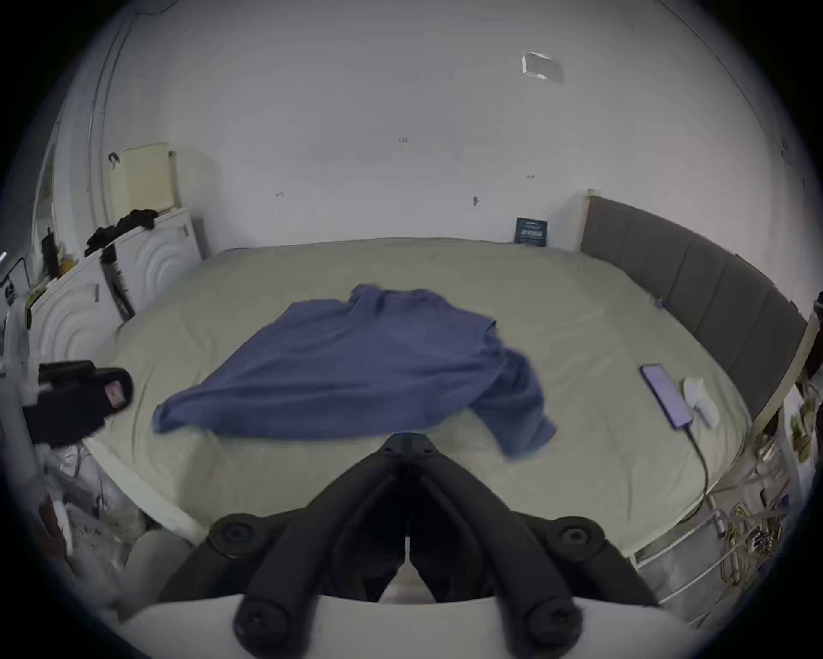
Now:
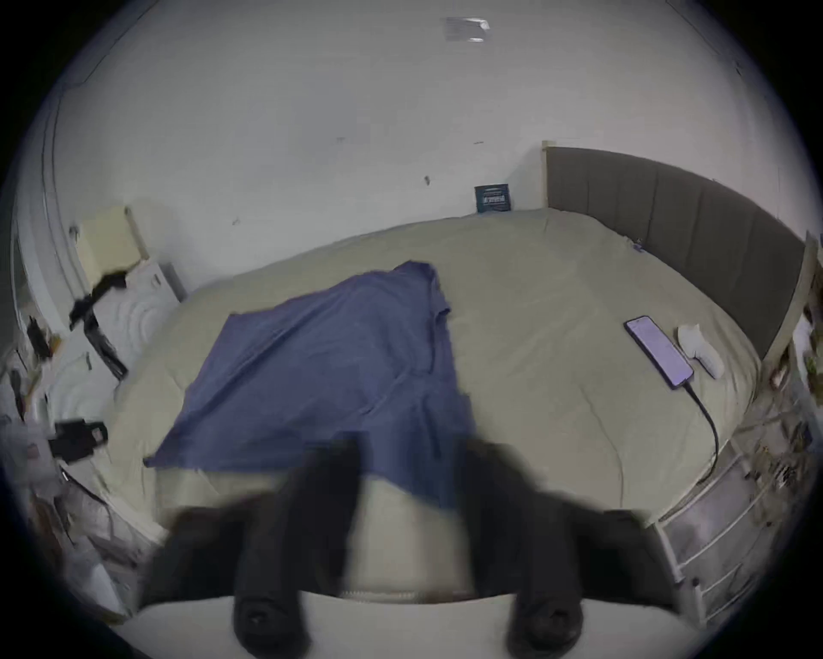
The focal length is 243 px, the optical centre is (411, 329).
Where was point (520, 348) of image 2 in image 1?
[551, 370]
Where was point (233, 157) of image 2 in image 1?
[294, 131]
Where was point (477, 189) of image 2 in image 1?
[519, 220]
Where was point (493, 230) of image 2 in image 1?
[531, 262]
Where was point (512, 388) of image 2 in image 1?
[544, 403]
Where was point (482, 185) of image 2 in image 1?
[524, 217]
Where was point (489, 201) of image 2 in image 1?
[527, 234]
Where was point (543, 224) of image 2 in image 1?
[576, 266]
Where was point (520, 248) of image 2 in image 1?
[554, 283]
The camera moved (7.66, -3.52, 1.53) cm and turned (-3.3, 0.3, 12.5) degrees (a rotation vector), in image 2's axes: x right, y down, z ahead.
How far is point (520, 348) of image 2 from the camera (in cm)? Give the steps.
Same point in image 1: (551, 370)
Lens distortion: too large to triangulate
Depth ≈ 36.7 cm
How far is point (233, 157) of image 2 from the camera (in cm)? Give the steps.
Same point in image 1: (294, 131)
Lens distortion: too large to triangulate
Depth ≈ 75.4 cm
